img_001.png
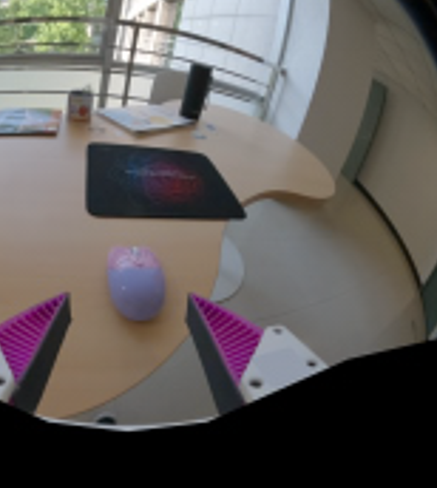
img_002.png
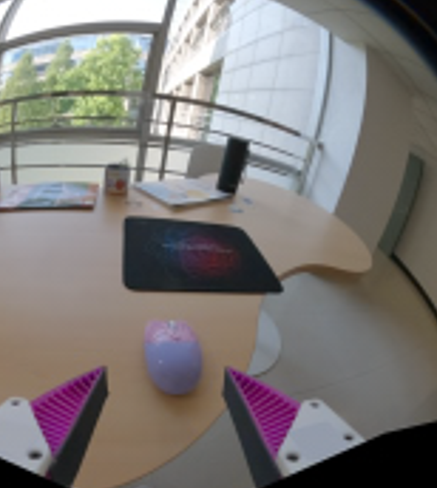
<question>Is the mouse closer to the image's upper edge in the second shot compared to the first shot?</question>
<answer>no</answer>
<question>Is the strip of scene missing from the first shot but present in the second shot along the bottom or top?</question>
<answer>top</answer>
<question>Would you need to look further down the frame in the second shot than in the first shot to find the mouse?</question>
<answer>yes</answer>
